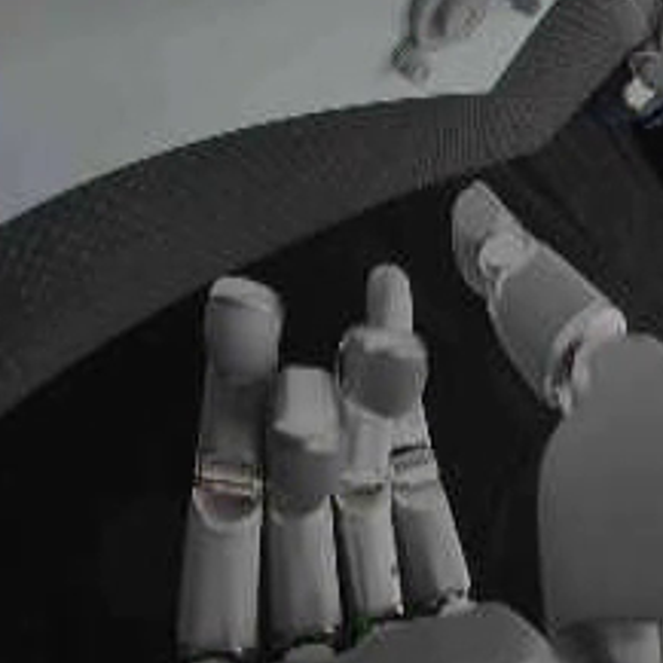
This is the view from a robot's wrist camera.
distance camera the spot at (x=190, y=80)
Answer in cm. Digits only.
18.2
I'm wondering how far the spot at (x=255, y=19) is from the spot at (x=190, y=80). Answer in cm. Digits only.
3.6
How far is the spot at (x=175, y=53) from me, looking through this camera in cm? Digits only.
16.5
